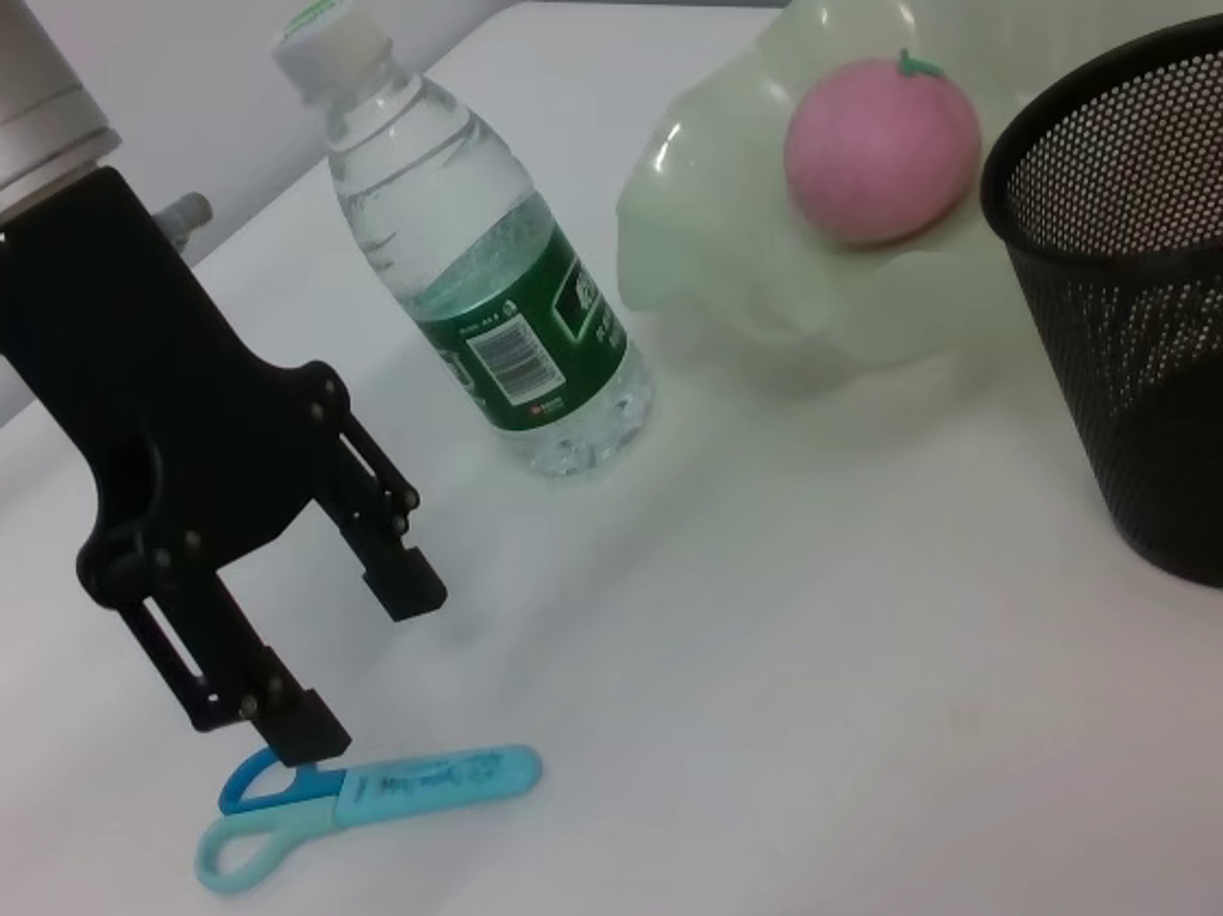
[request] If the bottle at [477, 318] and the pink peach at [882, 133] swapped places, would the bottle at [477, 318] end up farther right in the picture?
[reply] Yes.
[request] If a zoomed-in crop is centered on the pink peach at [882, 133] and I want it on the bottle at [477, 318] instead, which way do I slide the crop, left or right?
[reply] Left.
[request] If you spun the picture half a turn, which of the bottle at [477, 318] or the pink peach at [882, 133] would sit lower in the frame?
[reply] The pink peach.
